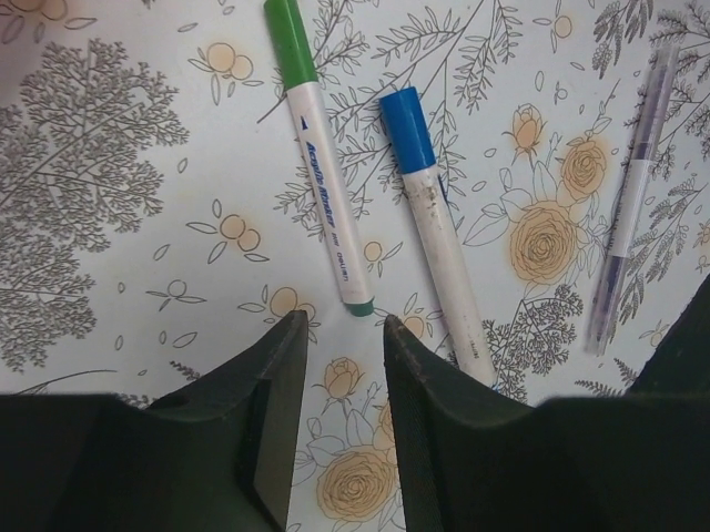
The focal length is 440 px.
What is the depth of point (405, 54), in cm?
17.4
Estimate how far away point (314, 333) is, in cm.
18.5
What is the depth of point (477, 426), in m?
0.043
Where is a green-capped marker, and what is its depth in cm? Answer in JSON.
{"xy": [284, 21], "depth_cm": 15.2}
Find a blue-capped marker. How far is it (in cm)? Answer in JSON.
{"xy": [403, 113], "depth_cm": 16.5}
